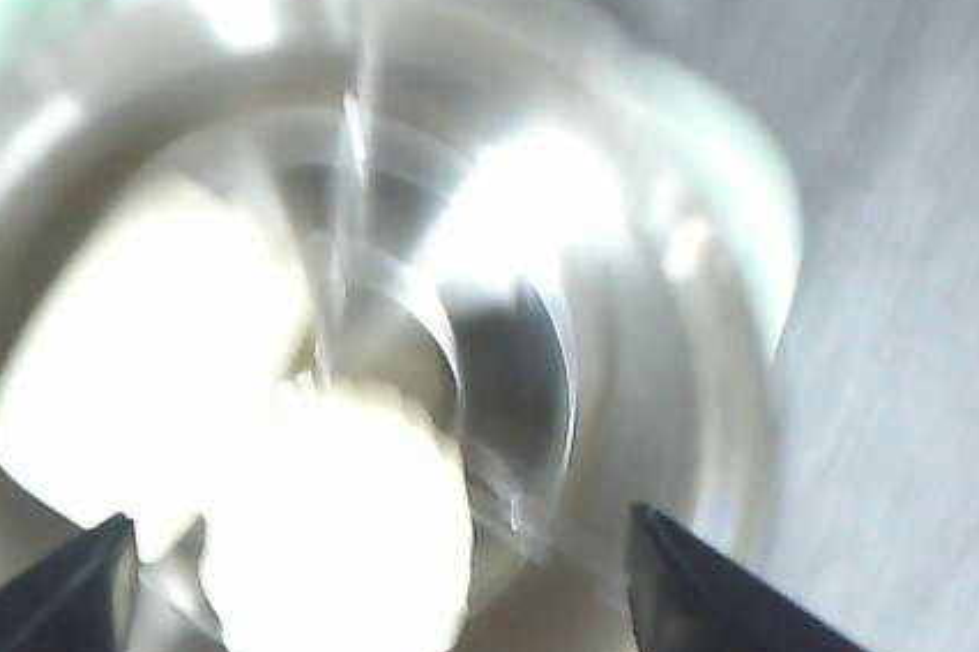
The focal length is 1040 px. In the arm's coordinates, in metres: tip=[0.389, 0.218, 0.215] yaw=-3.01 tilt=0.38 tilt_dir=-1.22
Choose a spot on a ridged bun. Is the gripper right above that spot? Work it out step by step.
Ridged bun: at (332, 549)
Where the gripper would land: (414, 455)
Offset right in the picture ≈ -0.015 m
Offset up in the picture ≈ -0.017 m
Picture right, in the arm's axes = (cos(yaw), sin(yaw)) = (cos(-3.01), sin(-3.01)) = (-0.991, -0.131)
Picture up, in the arm's axes = (-sin(yaw), cos(yaw)) = (0.131, -0.991)
Move = offset right * picture right + offset up * picture up = -0.015 * (-0.991, -0.131) + (-0.017) * (0.131, -0.991) = (0.013, 0.019) m
Goal = tip + move = (0.389, 0.218) + (0.013, 0.019) = (0.402, 0.237) m
Length of the move = sqrt(0.013^2 + 0.019^2) = 0.023 m
Lined up (within 0.02 m)? 0.023 >= 0.02, so no
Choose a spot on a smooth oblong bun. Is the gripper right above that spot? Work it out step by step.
Smooth oblong bun: at (143, 355)
Where the gripper would land: (414, 455)
Offset right in the picture ≈ -0.047 m
Offset up in the picture ≈ 0.019 m
Picture right, in the arm's axes = (cos(yaw), sin(yaw)) = (cos(-3.01), sin(-3.01)) = (-0.991, -0.131)
Picture up, in the arm's axes = (-sin(yaw), cos(yaw)) = (0.131, -0.991)
Move = offset right * picture right + offset up * picture up = -0.047 * (-0.991, -0.131) + 0.019 * (0.131, -0.991) = (0.049, -0.013) m
Goal = tip + move = (0.389, 0.218) + (0.049, -0.013) = (0.438, 0.205) m
Length of the move = sqrt(0.049^2 + (-0.013)^2) = 0.051 m
Lined up (within 0.02 m)? 0.051 >= 0.02, so no
